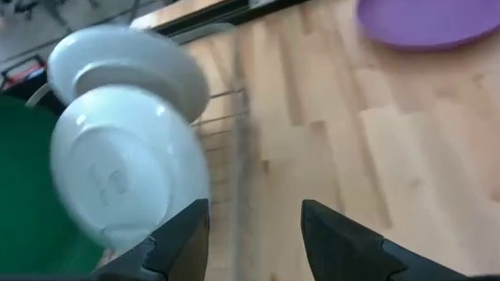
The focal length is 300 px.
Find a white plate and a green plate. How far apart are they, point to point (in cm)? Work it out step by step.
White plate: at (108, 54), depth ≈ 33.2 cm
Green plate: at (3, 231), depth ≈ 34.1 cm
Offset across the image ≈ 23.3 cm
Depth offset = 34.1 − 33.2 = 0.9 cm
Total distance = √(offset across the image² + depth offset²) = √(23.3² + 0.9²) = 23.3 cm
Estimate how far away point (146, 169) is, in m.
0.310
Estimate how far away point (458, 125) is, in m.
0.329
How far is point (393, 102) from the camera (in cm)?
37.3
